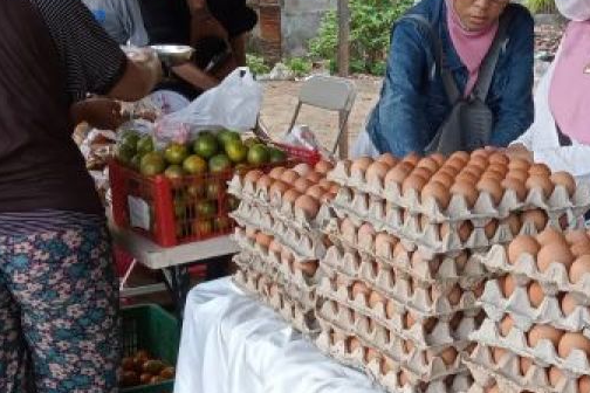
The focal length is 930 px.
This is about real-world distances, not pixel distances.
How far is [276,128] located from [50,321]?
860 cm

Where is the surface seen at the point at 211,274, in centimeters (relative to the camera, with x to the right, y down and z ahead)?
(-39, 37, 433)

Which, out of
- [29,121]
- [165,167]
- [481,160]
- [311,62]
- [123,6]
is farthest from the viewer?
[311,62]

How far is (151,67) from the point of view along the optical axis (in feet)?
8.92

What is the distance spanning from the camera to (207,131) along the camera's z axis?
10.2ft

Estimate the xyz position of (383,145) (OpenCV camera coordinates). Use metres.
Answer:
(0.30, -0.17, 3.11)

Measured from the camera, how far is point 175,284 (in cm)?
296

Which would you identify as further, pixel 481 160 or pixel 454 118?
pixel 454 118

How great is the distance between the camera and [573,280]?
1.40 meters

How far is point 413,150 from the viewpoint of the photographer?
2.88 metres

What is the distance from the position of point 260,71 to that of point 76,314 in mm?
13532

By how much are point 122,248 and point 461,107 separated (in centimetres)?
117

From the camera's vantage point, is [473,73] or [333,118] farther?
[333,118]

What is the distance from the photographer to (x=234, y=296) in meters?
2.50

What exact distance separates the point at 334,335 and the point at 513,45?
4.59ft

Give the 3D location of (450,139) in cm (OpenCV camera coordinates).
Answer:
(50, -18, 298)

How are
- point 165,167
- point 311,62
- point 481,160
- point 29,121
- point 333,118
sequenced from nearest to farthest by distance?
point 481,160, point 29,121, point 165,167, point 333,118, point 311,62

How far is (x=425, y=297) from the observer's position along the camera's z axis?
1.74 m

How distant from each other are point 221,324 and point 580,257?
3.94 feet

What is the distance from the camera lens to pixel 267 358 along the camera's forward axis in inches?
85.0

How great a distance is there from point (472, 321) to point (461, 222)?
0.21 m

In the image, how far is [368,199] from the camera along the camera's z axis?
1.91 m

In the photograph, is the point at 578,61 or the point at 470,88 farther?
the point at 470,88
